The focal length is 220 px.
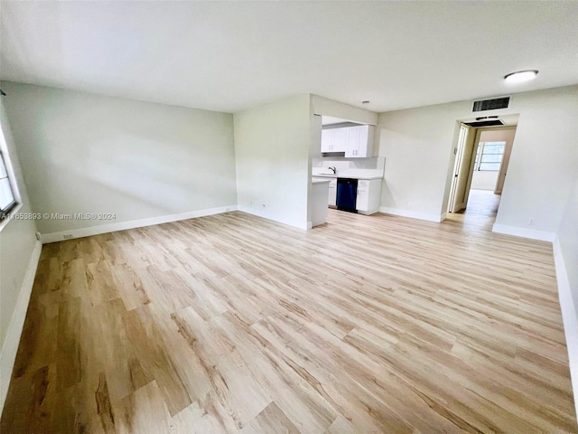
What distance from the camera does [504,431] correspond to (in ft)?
3.83

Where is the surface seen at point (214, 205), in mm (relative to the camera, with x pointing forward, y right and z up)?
(5785, -1921, 291)

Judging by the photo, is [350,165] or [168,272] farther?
[350,165]

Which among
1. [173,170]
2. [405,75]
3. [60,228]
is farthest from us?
[173,170]

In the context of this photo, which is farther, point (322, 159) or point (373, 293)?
point (322, 159)

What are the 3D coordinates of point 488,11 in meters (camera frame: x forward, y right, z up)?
(1.69, 1.50, 1.55)

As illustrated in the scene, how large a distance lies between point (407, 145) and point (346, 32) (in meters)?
4.01

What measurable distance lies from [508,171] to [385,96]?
2.61 m

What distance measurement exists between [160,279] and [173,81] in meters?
2.77

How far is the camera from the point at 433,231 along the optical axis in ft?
14.6

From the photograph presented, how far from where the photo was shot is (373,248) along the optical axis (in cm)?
359

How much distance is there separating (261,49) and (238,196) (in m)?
4.19

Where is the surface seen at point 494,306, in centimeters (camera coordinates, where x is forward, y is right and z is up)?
(217, 198, -87)

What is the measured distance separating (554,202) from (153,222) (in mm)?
7397

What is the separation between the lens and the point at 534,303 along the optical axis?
223 centimetres

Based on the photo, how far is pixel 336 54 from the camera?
7.91 feet

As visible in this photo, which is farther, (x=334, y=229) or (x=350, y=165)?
(x=350, y=165)

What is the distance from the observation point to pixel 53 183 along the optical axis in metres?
3.65

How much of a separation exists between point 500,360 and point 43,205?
5911mm

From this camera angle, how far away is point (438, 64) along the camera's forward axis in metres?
2.63

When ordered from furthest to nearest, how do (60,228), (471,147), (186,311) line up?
(471,147) → (60,228) → (186,311)

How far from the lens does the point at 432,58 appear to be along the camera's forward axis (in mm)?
2459

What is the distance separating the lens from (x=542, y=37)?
2.03 meters
